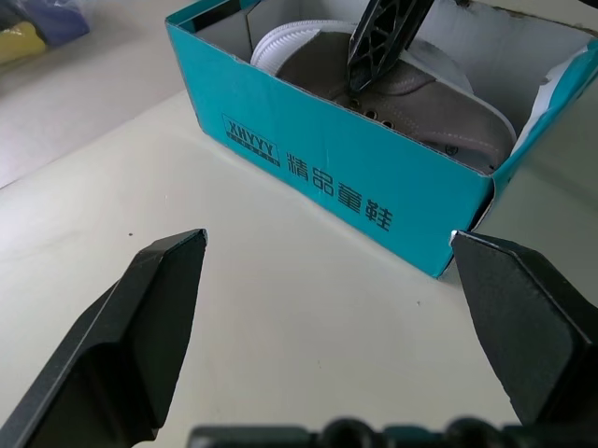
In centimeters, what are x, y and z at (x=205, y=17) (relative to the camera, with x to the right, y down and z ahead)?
(-6.2, -13.7, 24.0)

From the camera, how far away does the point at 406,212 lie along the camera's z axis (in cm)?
18.8

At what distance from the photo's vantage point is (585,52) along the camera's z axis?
189 millimetres

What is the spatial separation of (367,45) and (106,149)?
22.4 centimetres

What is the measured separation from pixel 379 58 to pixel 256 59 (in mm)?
73

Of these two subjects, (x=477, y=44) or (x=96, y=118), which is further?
(x=96, y=118)

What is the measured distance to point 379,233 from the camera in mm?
217

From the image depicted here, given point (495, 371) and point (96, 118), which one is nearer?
point (495, 371)

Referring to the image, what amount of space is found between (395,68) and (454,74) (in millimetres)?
36

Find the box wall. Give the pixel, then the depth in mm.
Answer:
(326, 177), 216 mm

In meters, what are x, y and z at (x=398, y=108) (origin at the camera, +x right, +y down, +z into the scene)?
(0.054, -0.064, 0.201)

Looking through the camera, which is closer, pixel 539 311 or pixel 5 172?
pixel 539 311

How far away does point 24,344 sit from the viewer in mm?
203

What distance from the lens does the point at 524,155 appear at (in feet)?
0.49

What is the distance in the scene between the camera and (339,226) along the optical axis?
235 mm

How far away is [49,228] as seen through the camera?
0.830 ft

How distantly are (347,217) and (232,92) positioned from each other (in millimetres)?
103

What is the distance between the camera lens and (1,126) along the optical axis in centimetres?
32.9
